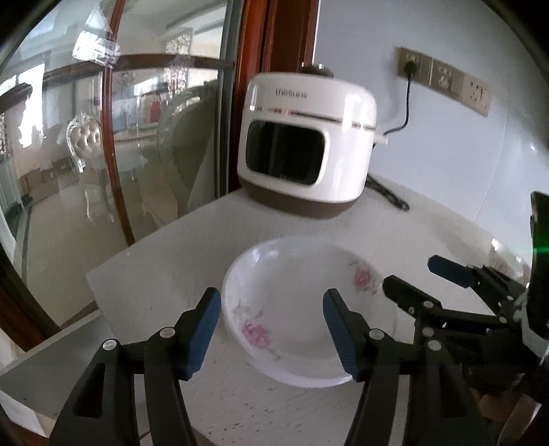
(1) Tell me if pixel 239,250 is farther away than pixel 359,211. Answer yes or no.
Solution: no
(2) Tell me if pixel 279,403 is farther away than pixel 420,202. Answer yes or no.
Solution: no
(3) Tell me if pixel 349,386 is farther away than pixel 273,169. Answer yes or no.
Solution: no
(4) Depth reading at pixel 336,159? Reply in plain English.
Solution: About 287 mm from the camera.
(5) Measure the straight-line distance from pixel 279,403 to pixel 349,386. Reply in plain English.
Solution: 67 mm
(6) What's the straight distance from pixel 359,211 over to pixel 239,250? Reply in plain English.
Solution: Around 264 mm.
